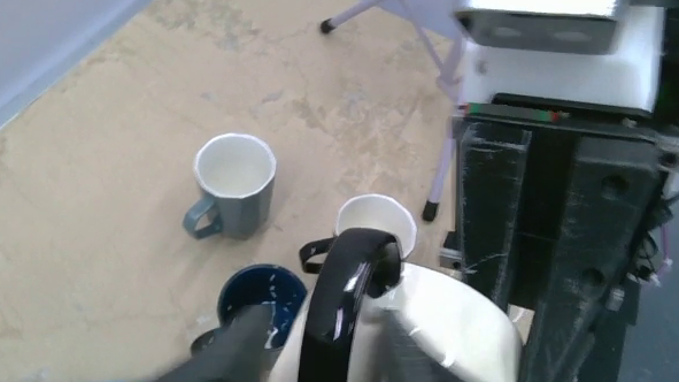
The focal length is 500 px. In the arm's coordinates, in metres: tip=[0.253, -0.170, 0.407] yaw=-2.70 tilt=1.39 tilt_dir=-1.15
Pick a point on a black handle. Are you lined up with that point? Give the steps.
Black handle: pixel (361, 267)
Spot straight below the gripper: (323, 317)
Gap right in the image ≈ 0.008 m
Gap up in the image ≈ 0.005 m
Image right, in the arm's axes = (cos(yaw), sin(yaw)) = (cos(-2.70), sin(-2.70)) = (-0.904, -0.427)
Image up, in the arm's axes = (-sin(yaw), cos(yaw)) = (0.427, -0.904)
Move = gap right × image right + gap up × image up = 0.008 × (-0.904, -0.427) + 0.005 × (0.427, -0.904) = (-0.005, -0.008) m
New position = tip + move = (0.253, -0.170) + (-0.005, -0.008) = (0.248, -0.178) m
Distance to move = √((-0.005)² + (-0.008)²) = 0.009 m
Lined up (within 0.02 m)? 0.009 < 0.02, so yes
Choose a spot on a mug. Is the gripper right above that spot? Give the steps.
Mug: pixel (236, 157)
Spot straight below the gripper: (323, 317)
Gap right in the image ≈ -0.074 m
Gap up in the image ≈ 0.291 m
Image right, in the arm's axes = (cos(yaw), sin(yaw)) = (cos(-2.70), sin(-2.70)) = (-0.904, -0.427)
Image up, in the arm's axes = (-sin(yaw), cos(yaw)) = (0.427, -0.904)
Move = gap right × image right + gap up × image up = -0.074 × (-0.904, -0.427) + 0.291 × (0.427, -0.904) = (0.191, -0.231) m
New position = tip + move = (0.253, -0.170) + (0.191, -0.231) = (0.444, -0.401) m
Distance to move = √(0.191² + (-0.231)²) = 0.300 m
Lined up (within 0.02 m)? 0.300 ≥ 0.02, so no
